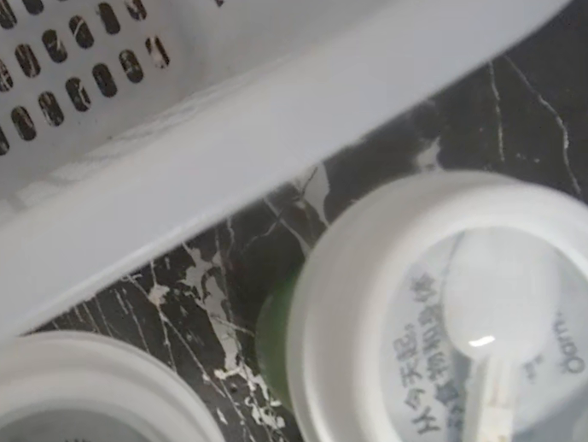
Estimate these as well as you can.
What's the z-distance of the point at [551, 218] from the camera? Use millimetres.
134 millimetres

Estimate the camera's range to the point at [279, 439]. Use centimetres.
18.6 centimetres

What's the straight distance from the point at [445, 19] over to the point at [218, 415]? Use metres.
0.125 metres

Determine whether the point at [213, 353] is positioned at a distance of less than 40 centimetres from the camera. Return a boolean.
true

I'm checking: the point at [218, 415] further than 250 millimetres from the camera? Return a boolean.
false

